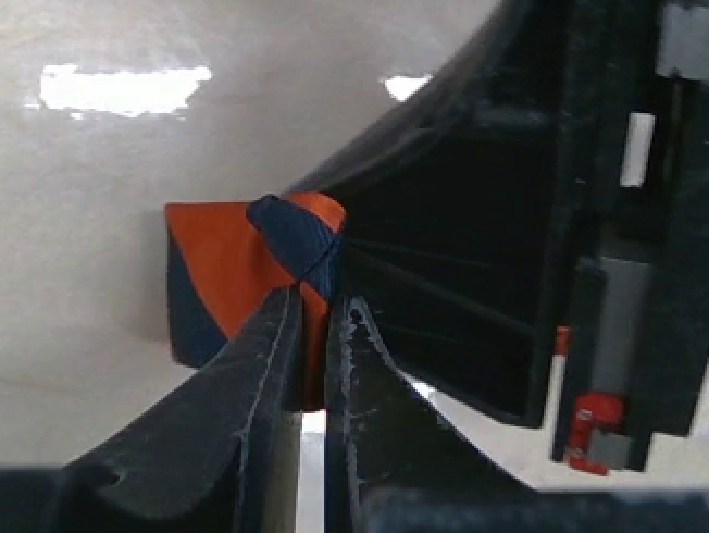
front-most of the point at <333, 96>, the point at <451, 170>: the point at <451, 170>
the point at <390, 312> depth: 7.0 in
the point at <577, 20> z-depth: 4.5 in
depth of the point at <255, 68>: 8.2 in
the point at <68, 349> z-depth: 7.7 in
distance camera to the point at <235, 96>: 8.1 in
